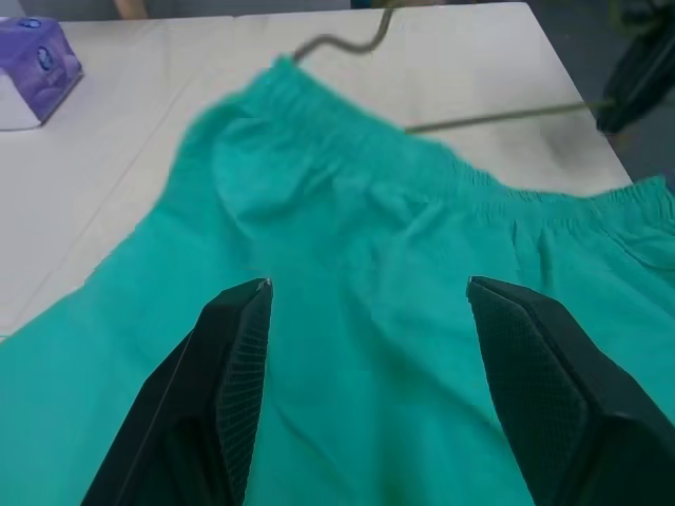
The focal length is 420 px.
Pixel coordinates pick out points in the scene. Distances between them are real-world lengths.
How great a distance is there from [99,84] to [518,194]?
47.3cm

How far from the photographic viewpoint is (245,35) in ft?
1.802

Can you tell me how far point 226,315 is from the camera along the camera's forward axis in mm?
77

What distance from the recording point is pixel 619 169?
0.297 meters

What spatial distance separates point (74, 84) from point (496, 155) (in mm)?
474

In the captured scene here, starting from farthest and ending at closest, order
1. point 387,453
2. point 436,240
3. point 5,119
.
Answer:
1. point 5,119
2. point 436,240
3. point 387,453

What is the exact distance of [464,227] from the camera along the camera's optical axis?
0.247 metres

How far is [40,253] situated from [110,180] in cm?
8.4

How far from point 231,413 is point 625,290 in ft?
0.744

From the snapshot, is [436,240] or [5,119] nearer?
[436,240]

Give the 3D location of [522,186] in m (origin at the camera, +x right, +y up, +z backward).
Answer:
(0.126, 0.047, -0.285)

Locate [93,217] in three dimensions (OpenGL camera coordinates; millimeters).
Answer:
(-184, 27, -308)

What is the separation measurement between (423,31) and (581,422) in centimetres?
53.4

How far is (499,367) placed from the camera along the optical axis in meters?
0.085

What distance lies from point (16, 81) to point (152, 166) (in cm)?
17.6

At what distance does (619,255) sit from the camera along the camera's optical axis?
0.770 feet

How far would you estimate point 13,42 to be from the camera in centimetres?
39.9

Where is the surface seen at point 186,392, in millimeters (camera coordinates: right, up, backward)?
(-23, -21, -62)

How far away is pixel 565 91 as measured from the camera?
38.1cm

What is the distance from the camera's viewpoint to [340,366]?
0.609ft

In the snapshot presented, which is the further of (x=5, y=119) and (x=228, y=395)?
(x=5, y=119)

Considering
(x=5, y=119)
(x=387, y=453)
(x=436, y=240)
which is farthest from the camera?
(x=5, y=119)

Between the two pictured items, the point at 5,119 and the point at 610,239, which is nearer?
the point at 610,239
